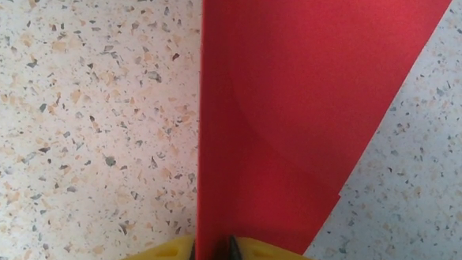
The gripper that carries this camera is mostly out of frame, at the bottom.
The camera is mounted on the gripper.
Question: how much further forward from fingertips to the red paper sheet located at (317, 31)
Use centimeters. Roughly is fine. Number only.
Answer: 7

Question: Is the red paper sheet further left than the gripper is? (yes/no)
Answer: no

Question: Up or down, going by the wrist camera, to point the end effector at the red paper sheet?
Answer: up

